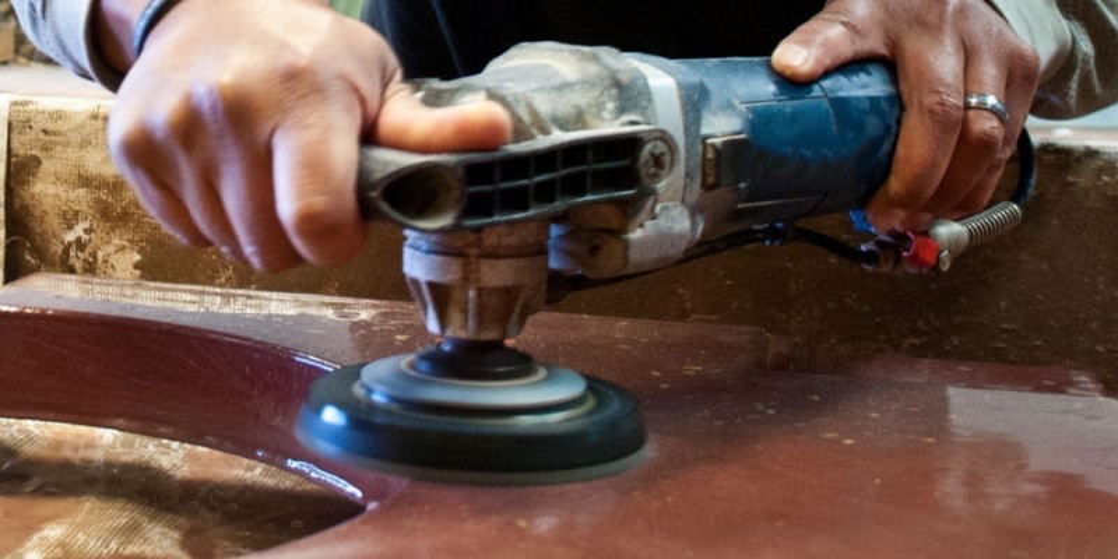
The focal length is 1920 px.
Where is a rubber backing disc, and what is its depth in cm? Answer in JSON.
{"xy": [473, 433], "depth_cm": 94.2}
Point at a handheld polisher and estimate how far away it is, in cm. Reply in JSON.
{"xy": [589, 228], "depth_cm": 97.0}
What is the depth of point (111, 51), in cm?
104.1
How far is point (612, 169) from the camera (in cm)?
93.0
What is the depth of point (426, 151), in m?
0.84
